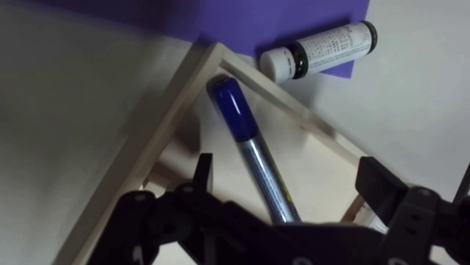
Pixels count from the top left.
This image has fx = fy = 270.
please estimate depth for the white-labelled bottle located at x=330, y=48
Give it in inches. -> roughly 6.7 in
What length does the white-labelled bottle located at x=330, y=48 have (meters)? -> roughly 0.081 m
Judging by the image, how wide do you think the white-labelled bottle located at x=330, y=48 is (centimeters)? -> roughly 2.3 cm
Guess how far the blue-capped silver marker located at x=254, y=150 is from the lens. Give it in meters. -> roughly 0.176 m
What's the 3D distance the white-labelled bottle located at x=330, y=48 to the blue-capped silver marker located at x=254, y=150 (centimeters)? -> roughly 8.0 cm
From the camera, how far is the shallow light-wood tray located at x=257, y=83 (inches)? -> roughly 6.9 in
